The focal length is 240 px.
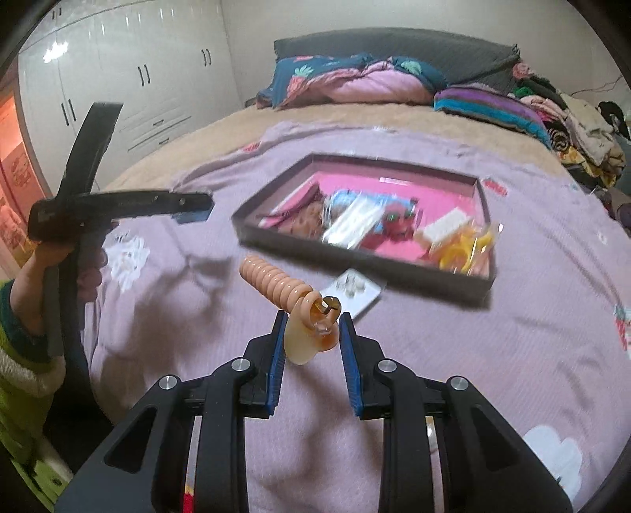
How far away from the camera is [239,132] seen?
34.79 inches

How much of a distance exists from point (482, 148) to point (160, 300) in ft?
2.536

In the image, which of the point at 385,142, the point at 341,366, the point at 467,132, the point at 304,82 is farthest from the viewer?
the point at 304,82

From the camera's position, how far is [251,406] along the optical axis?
0.195 ft

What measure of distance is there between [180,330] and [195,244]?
0.144 meters

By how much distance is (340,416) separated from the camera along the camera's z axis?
0.151 m

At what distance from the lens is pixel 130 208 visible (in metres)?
0.133

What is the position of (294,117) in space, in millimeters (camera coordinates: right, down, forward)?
(-84, -632, 950)

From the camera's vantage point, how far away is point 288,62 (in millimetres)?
1087

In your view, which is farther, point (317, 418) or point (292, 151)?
point (292, 151)

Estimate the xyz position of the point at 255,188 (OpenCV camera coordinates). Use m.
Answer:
(-0.102, -0.126, 0.408)

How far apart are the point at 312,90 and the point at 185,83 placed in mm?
1665

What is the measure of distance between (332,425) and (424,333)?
107mm

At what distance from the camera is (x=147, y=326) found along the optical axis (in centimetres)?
22.4

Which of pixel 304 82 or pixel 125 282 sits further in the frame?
pixel 304 82

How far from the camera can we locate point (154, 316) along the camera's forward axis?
23.3 cm

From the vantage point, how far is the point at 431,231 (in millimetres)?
227

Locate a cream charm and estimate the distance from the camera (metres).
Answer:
(292,300), 0.116 metres

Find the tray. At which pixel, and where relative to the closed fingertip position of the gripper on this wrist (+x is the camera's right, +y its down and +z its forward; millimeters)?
[355, 261], offset (39, -35, 100)
